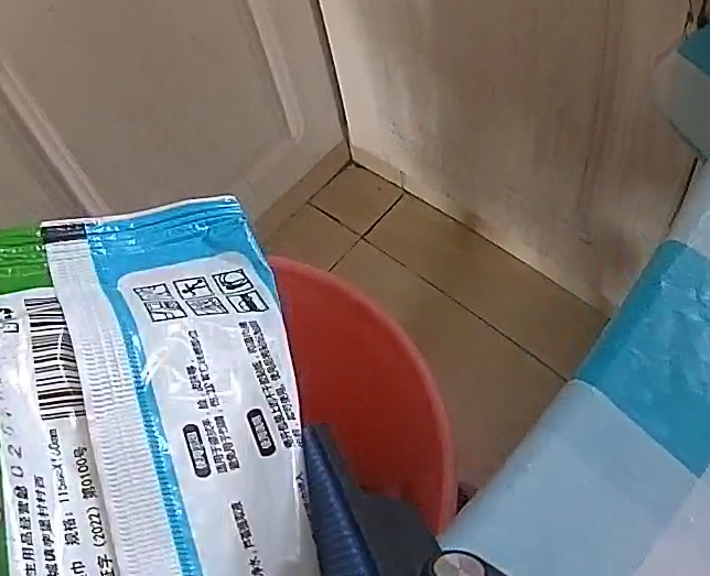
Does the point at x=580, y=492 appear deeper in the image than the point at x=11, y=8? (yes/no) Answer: no
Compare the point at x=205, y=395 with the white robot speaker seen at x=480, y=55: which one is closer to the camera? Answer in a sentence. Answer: I can't spot any white robot speaker.
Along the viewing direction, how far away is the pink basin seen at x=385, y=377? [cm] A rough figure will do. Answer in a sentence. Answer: I'd estimate 29 cm.
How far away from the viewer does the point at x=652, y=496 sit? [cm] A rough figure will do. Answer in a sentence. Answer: The camera is 15 cm from the point at x=652, y=496.
